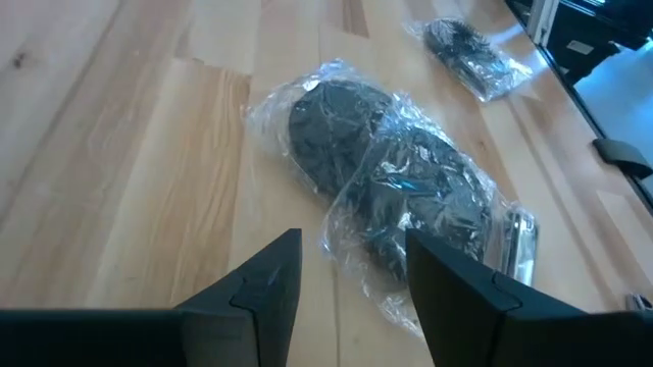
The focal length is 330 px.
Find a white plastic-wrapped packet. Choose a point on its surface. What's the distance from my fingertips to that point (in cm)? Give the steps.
Where the fingertips would meet: at (359, 244), depth: about 11.0 cm
White plastic-wrapped packet: at (484, 67), depth: about 28.6 cm
Forward = object depth - fingertip depth = 28.6 - 11.0 = 17.6 cm
Right of the fingertips: about 12.6 cm
Down from the fingertips: about -12.3 cm
Total distance = sqrt(forward^2 + right^2 + down^2) = sqrt(17.6^2 + 12.6^2 + (-12.3)^2) = 24.9 cm
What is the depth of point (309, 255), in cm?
14.4
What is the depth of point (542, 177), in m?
0.24
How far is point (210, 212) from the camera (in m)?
0.14
